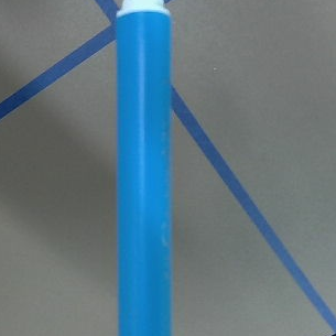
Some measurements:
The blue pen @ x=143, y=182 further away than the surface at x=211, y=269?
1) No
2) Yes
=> 1
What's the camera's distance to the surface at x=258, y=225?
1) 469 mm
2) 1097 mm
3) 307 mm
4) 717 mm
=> 1
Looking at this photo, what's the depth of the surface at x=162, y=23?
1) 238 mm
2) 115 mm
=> 2
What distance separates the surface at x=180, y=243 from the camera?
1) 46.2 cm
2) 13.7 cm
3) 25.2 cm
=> 1
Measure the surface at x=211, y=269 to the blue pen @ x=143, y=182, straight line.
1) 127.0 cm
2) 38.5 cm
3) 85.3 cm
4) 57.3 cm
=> 2
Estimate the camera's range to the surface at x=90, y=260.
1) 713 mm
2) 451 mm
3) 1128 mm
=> 2
